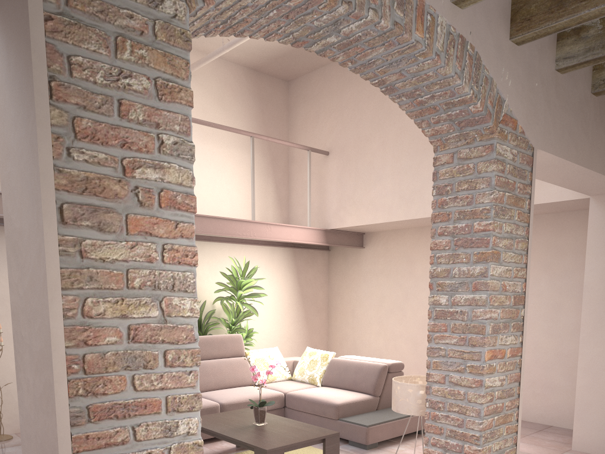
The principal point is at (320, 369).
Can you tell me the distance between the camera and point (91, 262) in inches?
58.1

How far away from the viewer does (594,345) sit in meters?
4.66

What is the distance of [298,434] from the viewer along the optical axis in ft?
13.3

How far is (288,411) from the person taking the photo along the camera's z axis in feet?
18.4

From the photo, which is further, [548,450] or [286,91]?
[286,91]

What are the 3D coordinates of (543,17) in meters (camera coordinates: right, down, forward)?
(1.09, -1.73, 2.63)

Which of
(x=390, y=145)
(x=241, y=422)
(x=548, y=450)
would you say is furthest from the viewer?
(x=390, y=145)

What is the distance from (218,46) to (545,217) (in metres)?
4.22

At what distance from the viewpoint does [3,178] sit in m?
1.60

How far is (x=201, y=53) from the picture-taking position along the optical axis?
21.0ft

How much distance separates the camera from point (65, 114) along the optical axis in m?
1.38

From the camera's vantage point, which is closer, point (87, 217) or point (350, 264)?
point (87, 217)

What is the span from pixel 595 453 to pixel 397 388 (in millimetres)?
2372

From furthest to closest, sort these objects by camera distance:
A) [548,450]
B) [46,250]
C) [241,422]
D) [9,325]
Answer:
[9,325]
[548,450]
[241,422]
[46,250]

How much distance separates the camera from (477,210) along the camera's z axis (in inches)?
114

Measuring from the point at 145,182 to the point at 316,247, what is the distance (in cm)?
642

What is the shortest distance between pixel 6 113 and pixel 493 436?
2703 mm

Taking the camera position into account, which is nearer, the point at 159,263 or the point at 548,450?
the point at 159,263

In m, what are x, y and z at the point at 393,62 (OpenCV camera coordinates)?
(0.34, -1.41, 2.46)

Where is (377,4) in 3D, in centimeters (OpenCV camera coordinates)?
(22, -143, 210)

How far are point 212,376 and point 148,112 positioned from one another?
4222mm

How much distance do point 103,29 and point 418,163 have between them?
496cm

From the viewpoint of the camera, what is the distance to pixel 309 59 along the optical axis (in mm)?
6605
